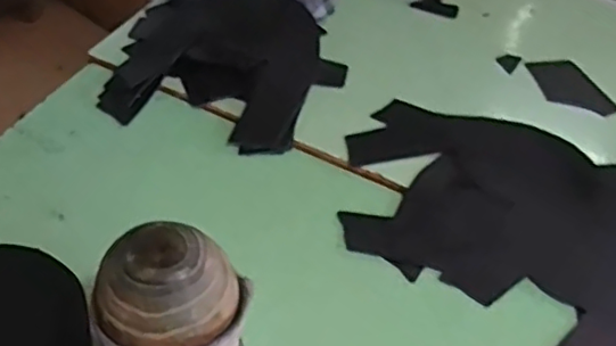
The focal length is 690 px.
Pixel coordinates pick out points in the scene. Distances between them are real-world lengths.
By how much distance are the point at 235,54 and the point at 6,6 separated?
1375 millimetres

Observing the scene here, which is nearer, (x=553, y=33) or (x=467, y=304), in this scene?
(x=467, y=304)

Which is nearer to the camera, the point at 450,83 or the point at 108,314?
the point at 108,314

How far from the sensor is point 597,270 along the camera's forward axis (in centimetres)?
68.8

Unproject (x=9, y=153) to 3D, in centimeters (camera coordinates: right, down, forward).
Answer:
(-31.8, -2.1, 70.2)

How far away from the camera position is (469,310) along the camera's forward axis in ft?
2.133

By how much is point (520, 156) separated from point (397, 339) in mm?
257

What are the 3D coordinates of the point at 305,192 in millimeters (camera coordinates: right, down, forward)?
(-3, 20, 719)

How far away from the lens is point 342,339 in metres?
0.613

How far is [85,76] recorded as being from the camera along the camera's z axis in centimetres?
79.8

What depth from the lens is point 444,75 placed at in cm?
87.7

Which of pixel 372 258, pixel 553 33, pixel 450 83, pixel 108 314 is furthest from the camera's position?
pixel 553 33

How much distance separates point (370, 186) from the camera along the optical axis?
73.3cm

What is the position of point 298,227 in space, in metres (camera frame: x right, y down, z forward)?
(-0.010, 0.053, 0.686)

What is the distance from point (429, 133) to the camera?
0.787 meters

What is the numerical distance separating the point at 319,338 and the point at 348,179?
188 millimetres

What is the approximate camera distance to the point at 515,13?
3.251 feet

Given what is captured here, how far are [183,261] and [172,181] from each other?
283mm

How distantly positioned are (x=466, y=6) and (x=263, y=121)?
15.61 inches

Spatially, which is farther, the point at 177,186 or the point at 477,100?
the point at 477,100

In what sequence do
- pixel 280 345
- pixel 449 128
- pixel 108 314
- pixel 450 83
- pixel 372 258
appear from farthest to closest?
pixel 450 83 > pixel 449 128 > pixel 372 258 > pixel 280 345 > pixel 108 314

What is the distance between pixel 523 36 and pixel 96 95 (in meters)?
0.569

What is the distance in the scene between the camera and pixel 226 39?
83.3 cm
